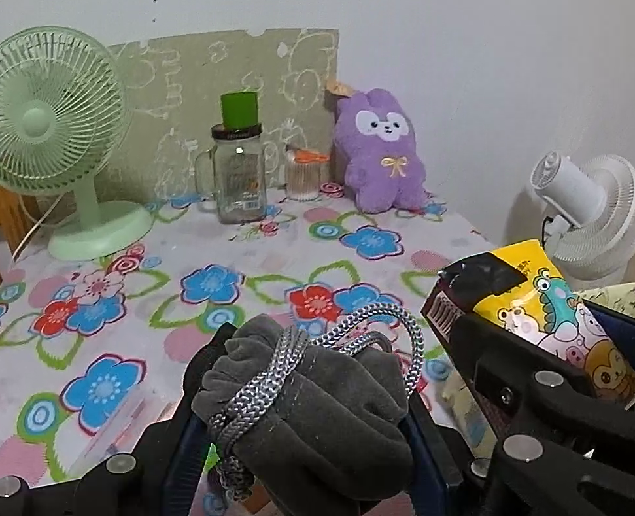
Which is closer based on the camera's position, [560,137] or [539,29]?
[539,29]

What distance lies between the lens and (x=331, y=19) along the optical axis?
0.603 meters

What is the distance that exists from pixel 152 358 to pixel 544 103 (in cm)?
91.7

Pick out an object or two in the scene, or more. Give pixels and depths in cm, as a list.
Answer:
- table (231, 246): 53.4 cm
- grey pouch (329, 416): 8.9 cm

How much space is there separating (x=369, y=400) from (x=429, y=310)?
49 mm

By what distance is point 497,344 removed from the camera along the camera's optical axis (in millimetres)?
102

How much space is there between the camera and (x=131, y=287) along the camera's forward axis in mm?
446

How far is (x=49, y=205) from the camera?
0.623 m

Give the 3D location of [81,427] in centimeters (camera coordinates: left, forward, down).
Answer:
(19.5, 27.1, 13.8)

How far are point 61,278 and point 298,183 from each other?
396mm

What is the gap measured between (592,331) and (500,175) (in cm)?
83.1

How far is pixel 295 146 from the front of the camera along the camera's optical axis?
70.3 cm

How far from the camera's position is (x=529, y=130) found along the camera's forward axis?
2.614 feet

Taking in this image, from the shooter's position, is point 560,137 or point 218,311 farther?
point 560,137

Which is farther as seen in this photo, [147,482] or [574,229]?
[574,229]

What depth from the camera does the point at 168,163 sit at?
65.7cm

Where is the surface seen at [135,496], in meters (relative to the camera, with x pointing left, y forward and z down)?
(0.036, 0.063, 0.046)

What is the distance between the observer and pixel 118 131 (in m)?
0.436
